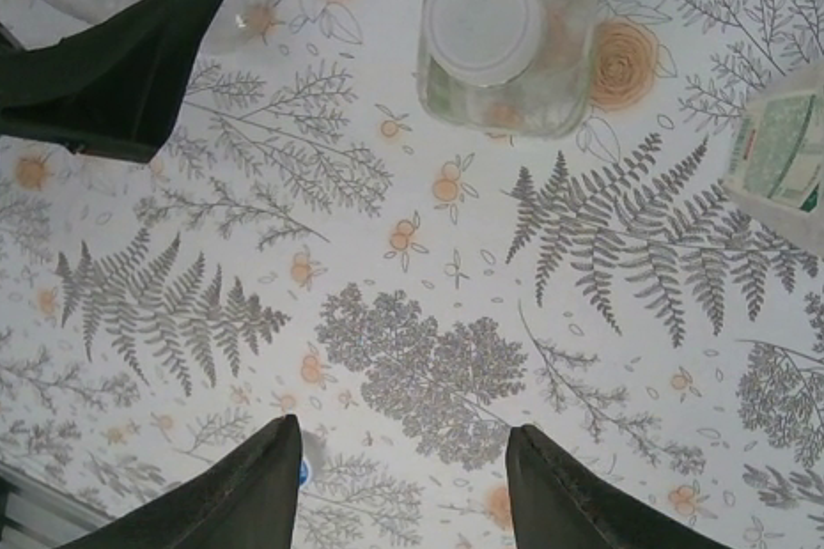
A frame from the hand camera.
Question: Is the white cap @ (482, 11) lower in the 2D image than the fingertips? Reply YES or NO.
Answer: NO.

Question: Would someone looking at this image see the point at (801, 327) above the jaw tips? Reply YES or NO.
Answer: YES.

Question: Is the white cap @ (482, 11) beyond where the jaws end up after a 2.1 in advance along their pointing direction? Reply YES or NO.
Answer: YES

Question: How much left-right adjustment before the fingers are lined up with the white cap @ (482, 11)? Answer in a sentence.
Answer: The horizontal offset in the image from the tool tip to the white cap @ (482, 11) is 0.021 m to the right.

